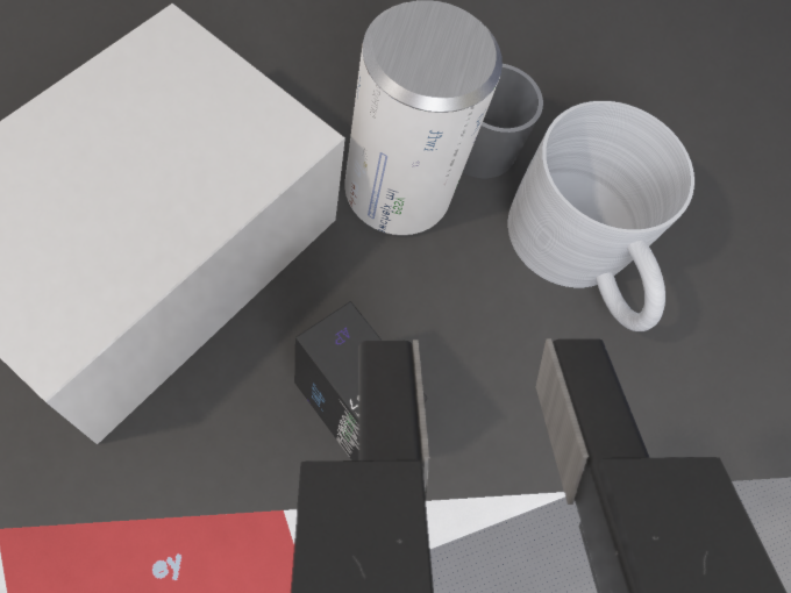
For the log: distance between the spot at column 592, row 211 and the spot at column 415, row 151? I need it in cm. 15.0
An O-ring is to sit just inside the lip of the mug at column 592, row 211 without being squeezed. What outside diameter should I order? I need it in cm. 7.9
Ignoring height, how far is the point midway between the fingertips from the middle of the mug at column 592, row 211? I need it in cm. 20.1
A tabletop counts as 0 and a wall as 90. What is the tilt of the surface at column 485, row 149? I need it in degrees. 88
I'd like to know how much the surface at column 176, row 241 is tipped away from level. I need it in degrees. 0
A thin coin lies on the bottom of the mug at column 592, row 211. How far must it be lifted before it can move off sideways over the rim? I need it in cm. 6.4
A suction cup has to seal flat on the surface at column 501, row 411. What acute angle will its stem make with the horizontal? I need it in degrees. 90
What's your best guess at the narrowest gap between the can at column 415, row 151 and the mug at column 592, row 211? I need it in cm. 3.6
